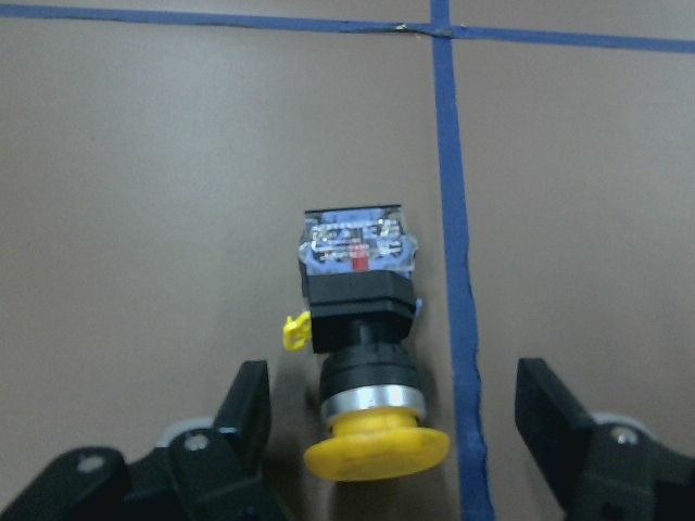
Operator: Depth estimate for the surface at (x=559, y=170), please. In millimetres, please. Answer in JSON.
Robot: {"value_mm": 214}
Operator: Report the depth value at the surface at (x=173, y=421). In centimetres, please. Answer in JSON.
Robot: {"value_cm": 15.7}
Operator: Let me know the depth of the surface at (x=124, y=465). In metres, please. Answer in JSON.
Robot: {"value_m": 0.105}
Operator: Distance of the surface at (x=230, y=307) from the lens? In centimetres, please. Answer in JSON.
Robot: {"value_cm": 17.7}
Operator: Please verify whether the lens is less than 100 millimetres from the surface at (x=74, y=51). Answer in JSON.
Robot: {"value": false}
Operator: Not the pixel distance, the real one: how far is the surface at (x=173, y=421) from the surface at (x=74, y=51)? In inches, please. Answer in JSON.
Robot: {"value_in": 7.3}
